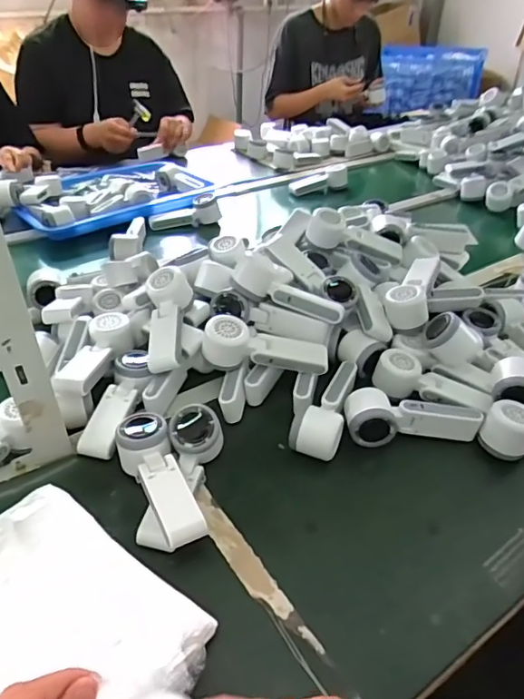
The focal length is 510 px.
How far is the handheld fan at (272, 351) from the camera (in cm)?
68.9
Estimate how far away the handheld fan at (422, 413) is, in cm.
65.0
